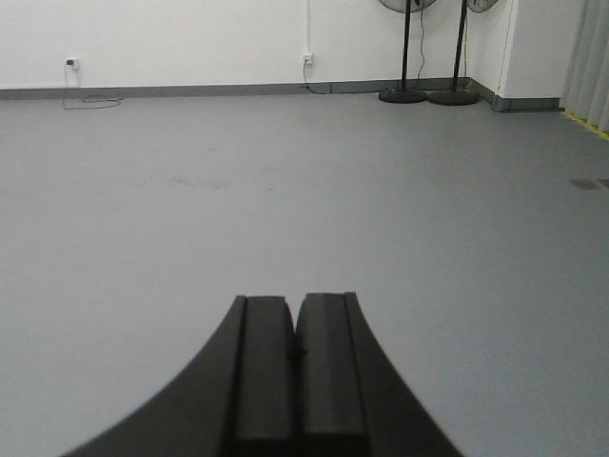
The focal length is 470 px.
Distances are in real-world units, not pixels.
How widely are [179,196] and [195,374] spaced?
2.18 m

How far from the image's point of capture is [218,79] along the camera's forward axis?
3931mm

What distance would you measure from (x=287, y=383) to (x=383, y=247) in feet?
5.58

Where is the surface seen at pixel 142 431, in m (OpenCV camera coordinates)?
(-0.027, 0.040, 0.084)

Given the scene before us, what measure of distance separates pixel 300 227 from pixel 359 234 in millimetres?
245

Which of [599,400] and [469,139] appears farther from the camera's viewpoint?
[469,139]

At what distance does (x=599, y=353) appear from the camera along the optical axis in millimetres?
1262

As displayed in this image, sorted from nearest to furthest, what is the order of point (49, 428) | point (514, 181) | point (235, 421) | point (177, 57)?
point (235, 421), point (49, 428), point (514, 181), point (177, 57)

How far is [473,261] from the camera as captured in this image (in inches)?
65.51

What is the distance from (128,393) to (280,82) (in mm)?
3133

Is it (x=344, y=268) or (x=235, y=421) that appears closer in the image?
(x=235, y=421)

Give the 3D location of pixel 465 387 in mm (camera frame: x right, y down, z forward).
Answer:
(430, 450, 1177)

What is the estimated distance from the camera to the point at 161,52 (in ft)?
12.65

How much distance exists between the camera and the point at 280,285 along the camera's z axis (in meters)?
1.58

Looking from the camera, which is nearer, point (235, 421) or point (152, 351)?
point (235, 421)

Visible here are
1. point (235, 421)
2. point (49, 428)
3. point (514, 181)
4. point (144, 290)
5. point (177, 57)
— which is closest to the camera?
point (235, 421)

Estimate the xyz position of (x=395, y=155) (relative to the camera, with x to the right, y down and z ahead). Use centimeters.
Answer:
(56.7, -28.6, 260.3)

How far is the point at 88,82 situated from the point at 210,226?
2.71 m

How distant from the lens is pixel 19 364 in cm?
128.9

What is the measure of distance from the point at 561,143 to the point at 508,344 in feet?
5.87

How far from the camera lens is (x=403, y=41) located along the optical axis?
12.177 ft

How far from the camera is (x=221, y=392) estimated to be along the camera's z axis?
9.9cm

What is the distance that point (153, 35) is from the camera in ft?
12.46
